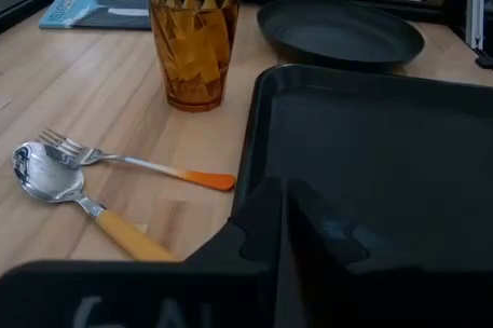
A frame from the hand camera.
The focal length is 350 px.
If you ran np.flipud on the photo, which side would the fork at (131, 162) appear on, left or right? left
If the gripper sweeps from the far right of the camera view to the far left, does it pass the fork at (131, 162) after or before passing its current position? after
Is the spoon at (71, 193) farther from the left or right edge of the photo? right
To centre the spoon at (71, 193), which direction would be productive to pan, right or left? left
